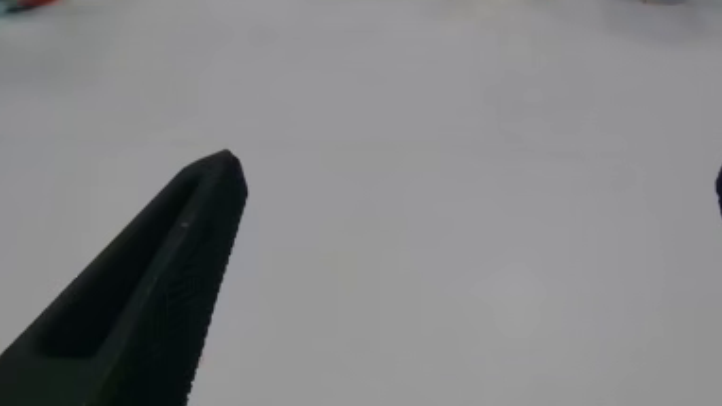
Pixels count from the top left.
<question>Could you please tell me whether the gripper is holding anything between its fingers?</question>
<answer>No, the space between the fingers is empty.</answer>
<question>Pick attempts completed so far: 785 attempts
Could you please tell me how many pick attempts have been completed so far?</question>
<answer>785 attempts</answer>
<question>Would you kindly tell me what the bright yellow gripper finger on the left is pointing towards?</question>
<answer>That finger is black, not yellow.</answer>
<question>Please determine how far apart the white table at (460, 82) and the surface at (654, 378) are. Give it in inches. Reply in plain English.</question>
<answer>Taking depth into account, the white table at (460, 82) and the surface at (654, 378) are 8.8 in apart.</answer>
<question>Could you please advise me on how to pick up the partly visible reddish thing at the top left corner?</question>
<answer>Move the camera to see all of it first, then grip it gently.</answer>
<question>What's the range from the camera to the surface at (233, 148)? Give it in inches. Reply in plain English.</question>
<answer>The range from the camera to the surface at (233, 148) is 13.7 in.</answer>
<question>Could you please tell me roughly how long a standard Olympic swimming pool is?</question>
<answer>50 metres</answer>
